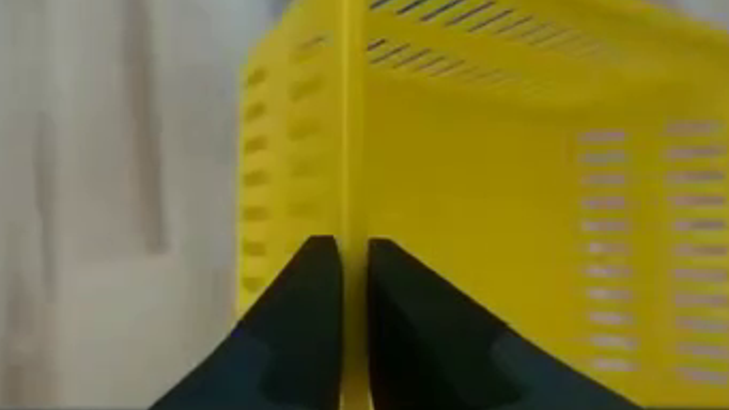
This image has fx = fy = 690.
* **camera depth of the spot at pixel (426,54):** 0.173 metres
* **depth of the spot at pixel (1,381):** 0.265 metres
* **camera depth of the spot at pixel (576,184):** 0.214 metres
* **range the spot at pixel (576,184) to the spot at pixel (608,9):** 0.064 metres
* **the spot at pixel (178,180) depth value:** 0.300 metres
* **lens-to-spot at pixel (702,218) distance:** 0.198 metres
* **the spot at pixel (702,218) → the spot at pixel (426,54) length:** 0.089 metres
